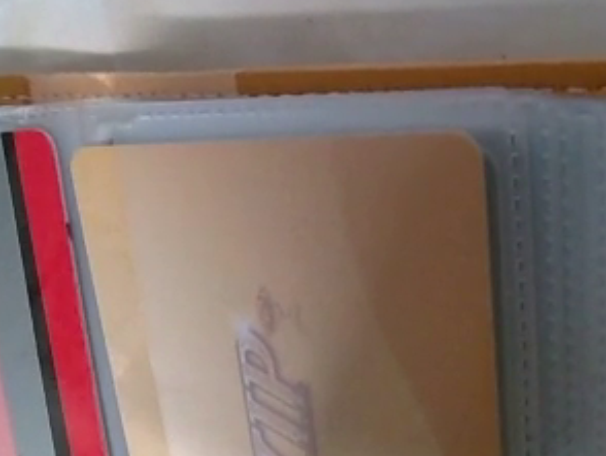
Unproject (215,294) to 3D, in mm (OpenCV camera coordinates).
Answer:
(-11, 8, 100)

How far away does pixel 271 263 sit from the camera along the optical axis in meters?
0.095

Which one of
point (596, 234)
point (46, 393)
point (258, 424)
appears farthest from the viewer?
point (46, 393)

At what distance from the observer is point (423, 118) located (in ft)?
0.271

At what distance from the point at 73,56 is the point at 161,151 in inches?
1.21

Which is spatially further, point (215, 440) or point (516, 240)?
point (215, 440)

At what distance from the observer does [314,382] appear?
0.314 ft

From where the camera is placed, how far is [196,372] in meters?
0.105

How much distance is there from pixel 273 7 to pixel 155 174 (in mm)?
25

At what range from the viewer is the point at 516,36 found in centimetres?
8.4

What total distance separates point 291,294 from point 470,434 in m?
0.026

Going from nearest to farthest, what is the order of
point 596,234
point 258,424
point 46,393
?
1. point 596,234
2. point 258,424
3. point 46,393

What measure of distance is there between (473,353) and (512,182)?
19mm

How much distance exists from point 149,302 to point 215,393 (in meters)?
0.015

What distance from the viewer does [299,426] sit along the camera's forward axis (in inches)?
3.87

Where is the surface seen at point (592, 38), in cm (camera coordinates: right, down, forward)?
(2.9, -1.9, 8.0)

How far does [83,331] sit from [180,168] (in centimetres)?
3.3

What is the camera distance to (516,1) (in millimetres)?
84

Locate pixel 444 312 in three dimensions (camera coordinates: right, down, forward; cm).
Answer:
(1.5, 0.9, 8.6)

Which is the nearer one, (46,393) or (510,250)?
(510,250)

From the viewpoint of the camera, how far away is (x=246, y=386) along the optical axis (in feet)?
0.331

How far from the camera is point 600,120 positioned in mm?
75

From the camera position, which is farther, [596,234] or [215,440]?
[215,440]
